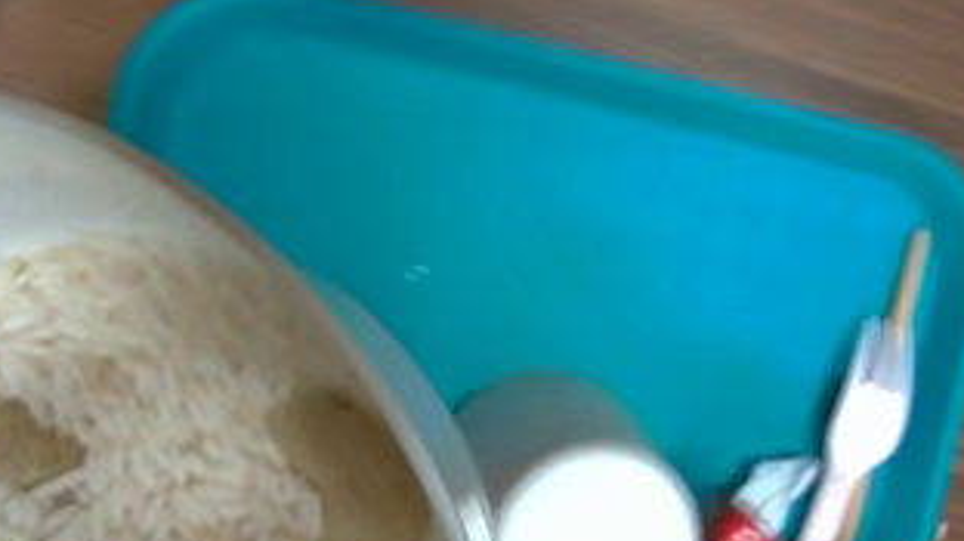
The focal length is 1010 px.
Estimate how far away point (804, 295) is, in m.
0.357
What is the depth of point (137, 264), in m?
0.119
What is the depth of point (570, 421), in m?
0.289
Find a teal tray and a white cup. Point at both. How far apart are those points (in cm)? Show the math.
Teal tray: pixel (622, 224), depth ~ 34.7 cm
White cup: pixel (588, 499), depth ~ 26.7 cm
Difference in the image plane ~ 8.3 cm
Depth difference = 34.7 - 26.7 = 8.0 cm
Straight-line distance = sqrt(difference in the image plane**2 + depth difference**2) = sqrt(8.3**2 + 8.0**2) = 11.5 cm
